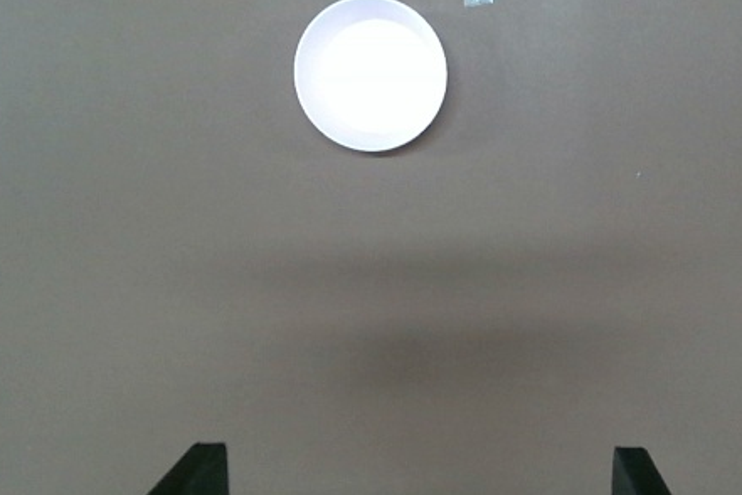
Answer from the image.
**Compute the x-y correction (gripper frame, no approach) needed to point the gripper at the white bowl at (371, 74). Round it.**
left 3 inches, then up 6 inches

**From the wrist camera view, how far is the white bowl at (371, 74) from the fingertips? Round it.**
~17 inches

